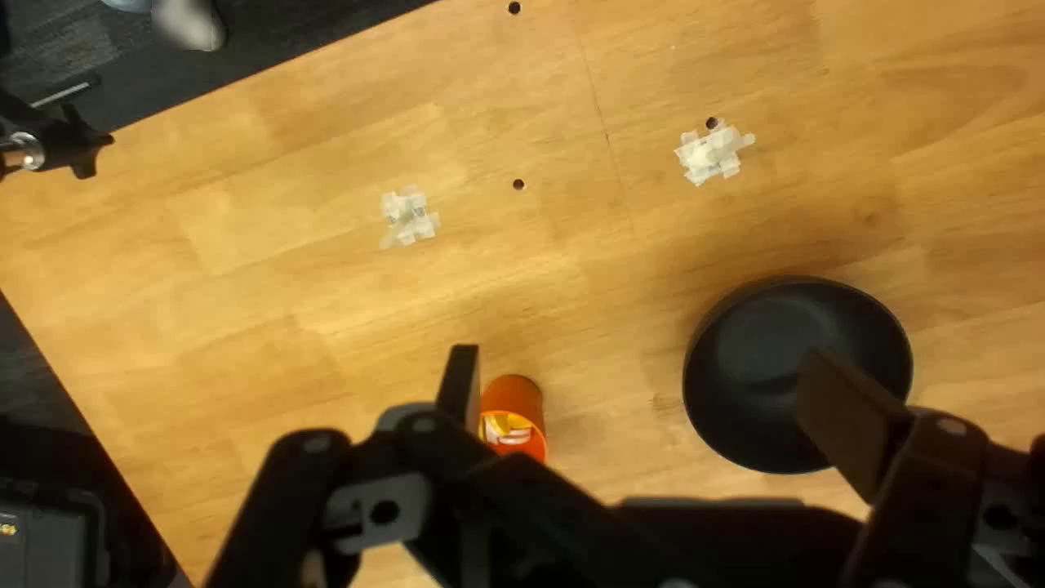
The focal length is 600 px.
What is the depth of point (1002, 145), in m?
0.45
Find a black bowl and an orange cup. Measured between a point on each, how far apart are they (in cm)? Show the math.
Black bowl: pixel (759, 358), depth ≈ 52.6 cm
Orange cup: pixel (513, 391), depth ≈ 53.4 cm
Offset in the image plane ≈ 21.9 cm
Depth offset = 53.4 − 52.6 = 0.8 cm
Distance = √(offset in the image plane² + depth offset²) = √(21.9² + 0.8²) = 21.9 cm
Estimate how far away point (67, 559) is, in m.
1.39
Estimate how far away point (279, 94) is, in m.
0.50
